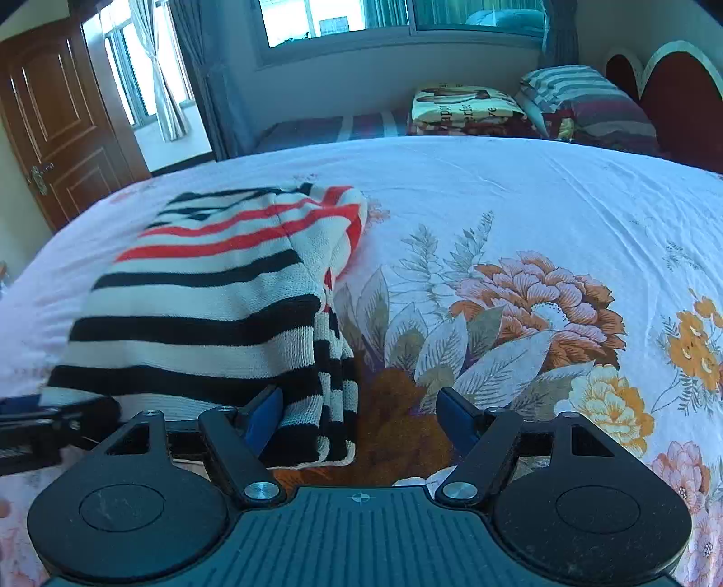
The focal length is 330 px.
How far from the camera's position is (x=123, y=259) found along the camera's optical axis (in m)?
0.199

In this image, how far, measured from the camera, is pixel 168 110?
2.573 meters

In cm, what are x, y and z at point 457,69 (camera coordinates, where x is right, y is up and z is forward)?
(52.2, 126.8, 136.4)

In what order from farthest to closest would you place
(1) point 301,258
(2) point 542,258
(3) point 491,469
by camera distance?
(2) point 542,258
(1) point 301,258
(3) point 491,469

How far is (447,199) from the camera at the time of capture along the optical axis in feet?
1.016

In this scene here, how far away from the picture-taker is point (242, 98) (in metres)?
1.489

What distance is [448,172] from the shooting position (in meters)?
0.350

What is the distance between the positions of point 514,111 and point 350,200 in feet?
3.690

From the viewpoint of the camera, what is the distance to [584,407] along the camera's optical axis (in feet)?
0.456

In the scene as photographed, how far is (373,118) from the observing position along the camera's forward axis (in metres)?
1.470

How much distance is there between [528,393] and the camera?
152mm

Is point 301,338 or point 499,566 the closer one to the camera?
point 499,566

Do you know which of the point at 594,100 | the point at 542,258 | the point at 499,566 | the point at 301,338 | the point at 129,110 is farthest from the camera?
the point at 129,110

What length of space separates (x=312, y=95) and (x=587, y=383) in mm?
1845

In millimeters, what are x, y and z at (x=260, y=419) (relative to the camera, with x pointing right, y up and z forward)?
(-32, -35, 102)

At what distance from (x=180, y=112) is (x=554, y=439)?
3821 mm

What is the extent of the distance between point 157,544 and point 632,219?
1.268 feet

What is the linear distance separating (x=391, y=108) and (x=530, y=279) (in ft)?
5.576

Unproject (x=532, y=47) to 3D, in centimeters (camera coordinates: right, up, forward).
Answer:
(94.9, 144.3, 121.1)

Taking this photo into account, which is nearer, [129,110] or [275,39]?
[275,39]

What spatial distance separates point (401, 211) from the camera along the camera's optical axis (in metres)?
0.302

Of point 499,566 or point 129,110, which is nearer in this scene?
point 499,566

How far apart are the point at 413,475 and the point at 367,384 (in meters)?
0.053
